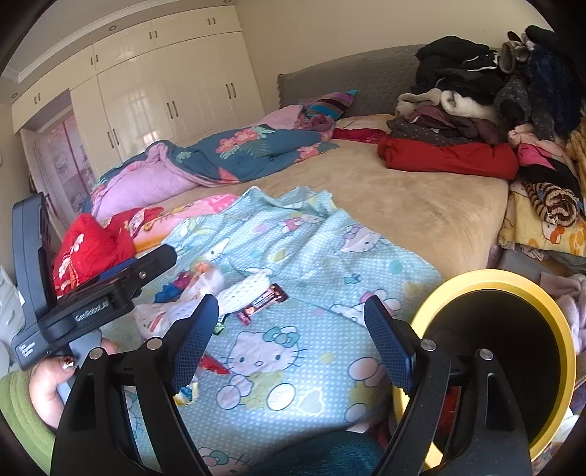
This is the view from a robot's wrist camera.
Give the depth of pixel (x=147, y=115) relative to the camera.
193.9 cm
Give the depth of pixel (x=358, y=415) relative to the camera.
19.3 cm
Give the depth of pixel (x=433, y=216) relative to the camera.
40.5 cm
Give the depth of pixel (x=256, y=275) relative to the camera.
30.4 cm
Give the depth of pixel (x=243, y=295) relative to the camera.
29.0 cm
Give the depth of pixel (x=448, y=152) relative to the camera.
55.7 cm
